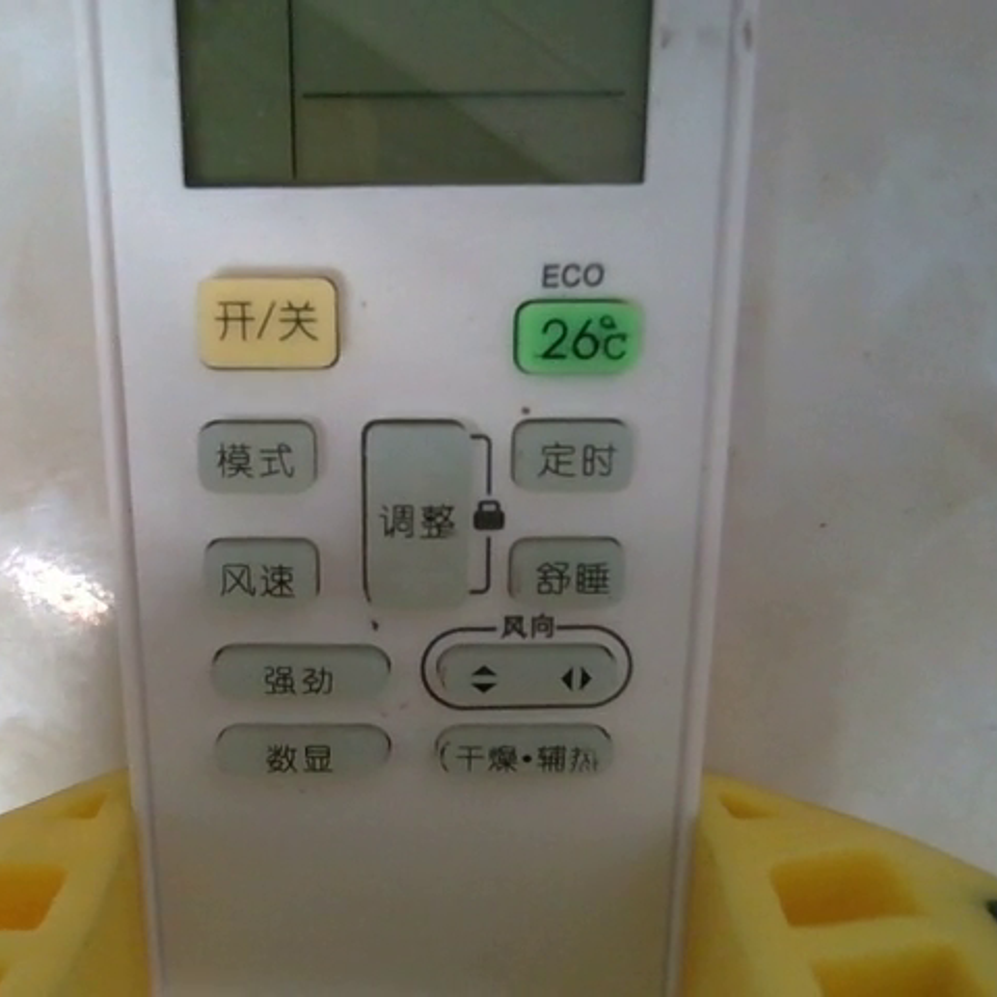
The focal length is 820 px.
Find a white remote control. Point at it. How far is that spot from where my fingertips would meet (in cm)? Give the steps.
Where the fingertips would meet: at (386, 816), depth ≈ 9.3 cm
White remote control: at (418, 239), depth ≈ 6.7 cm
Forward = object depth − fingertip depth = 6.7 − 9.3 = -2.6 cm
Right of the fingertips ≈ 0.2 cm
Down from the fingertips ≈ -5.7 cm
Total distance = √(forward² + right² + down²) = √((-2.6)² + 0.2² + (-5.7)²) = 6.3 cm
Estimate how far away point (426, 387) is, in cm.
6.9
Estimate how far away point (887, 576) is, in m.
0.09
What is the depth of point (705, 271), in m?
0.07
